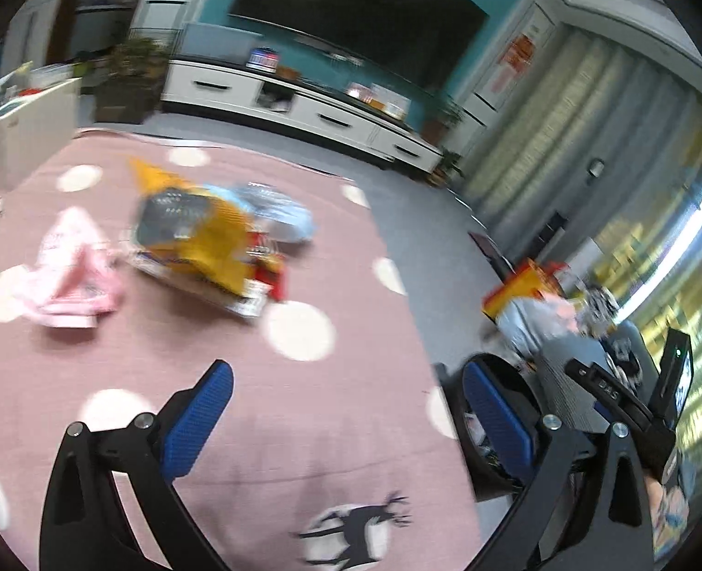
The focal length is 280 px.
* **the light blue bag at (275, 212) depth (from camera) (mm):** 303
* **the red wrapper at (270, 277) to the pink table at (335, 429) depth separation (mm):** 53
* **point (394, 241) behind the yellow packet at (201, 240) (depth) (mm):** 1220
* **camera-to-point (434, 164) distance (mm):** 2076
